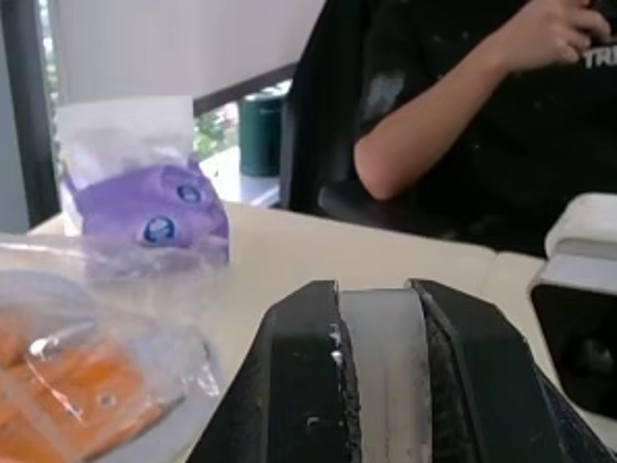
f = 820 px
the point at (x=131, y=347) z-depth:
44.5 cm
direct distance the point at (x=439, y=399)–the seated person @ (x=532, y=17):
92.2 cm
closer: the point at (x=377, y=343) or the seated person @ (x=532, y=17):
the point at (x=377, y=343)
